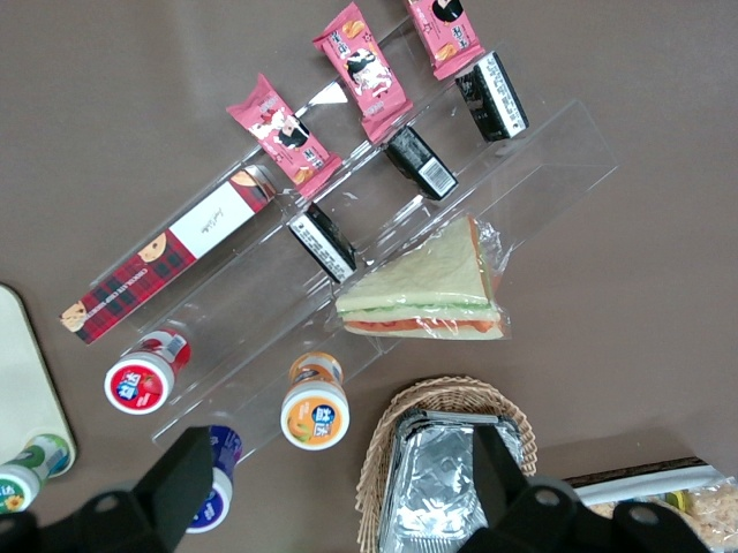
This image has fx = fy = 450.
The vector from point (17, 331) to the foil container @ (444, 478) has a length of five hundred seventy-three millimetres.
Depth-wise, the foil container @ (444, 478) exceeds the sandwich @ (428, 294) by two hundred fifty-one millimetres.
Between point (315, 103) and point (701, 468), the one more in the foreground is point (315, 103).
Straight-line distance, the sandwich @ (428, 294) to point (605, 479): five hundred thirty-five millimetres.
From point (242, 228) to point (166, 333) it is one hundred fifty millimetres.
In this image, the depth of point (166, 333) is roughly four hundred sixty-six millimetres.
